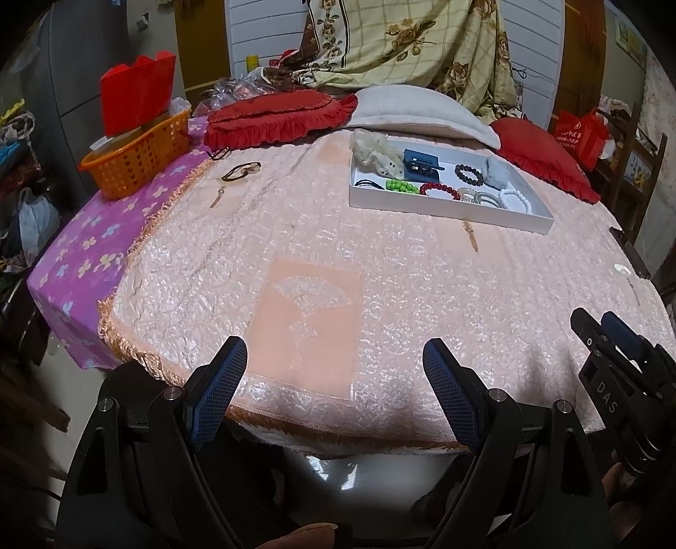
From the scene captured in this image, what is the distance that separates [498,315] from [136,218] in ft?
1.848

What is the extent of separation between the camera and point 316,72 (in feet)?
2.695

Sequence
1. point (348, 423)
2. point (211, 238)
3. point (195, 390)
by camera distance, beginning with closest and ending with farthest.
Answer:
1. point (195, 390)
2. point (348, 423)
3. point (211, 238)

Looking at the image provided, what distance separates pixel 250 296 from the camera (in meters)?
0.249

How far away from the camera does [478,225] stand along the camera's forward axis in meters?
0.326

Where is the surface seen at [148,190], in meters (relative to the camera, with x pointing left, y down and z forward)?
(0.396, -0.183, 0.430)

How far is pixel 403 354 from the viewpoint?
0.207 meters

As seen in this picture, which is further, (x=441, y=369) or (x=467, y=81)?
(x=467, y=81)

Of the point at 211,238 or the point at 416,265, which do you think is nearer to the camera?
the point at 416,265

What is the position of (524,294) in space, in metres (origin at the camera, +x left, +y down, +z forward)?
(-0.221, 0.020, 0.244)

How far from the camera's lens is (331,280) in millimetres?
262

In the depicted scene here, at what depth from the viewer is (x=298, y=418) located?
180 millimetres

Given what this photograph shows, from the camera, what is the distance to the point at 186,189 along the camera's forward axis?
16.06 inches

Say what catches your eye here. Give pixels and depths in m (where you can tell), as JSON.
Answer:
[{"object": "orange basket", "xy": [135, 158], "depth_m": 0.391}, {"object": "white tray", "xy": [448, 213], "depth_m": 0.332}, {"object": "brown hair tie", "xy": [239, 171]}]

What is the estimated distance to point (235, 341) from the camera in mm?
103

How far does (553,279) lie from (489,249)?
0.106 meters

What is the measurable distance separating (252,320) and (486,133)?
656mm

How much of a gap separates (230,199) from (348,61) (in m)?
0.952
